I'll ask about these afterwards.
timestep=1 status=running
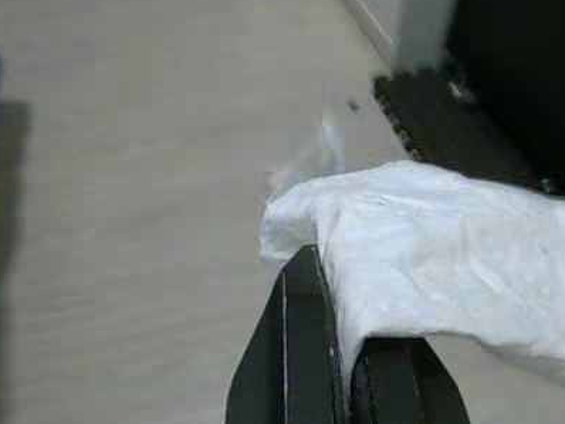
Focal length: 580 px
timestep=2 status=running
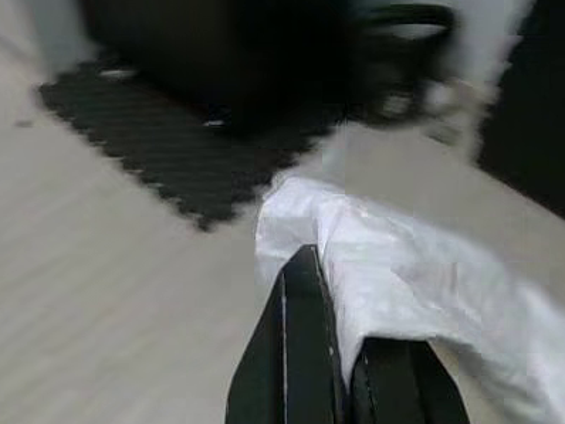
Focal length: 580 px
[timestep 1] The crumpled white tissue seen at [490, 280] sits 93 millimetres from the camera.
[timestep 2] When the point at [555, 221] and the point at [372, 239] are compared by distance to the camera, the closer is the point at [372, 239].
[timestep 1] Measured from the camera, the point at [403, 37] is 1179 millimetres away.
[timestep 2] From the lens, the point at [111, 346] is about 856 millimetres away.
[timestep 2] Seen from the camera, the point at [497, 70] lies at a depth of 1023 millimetres.
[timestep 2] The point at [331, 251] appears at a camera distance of 97 millimetres.
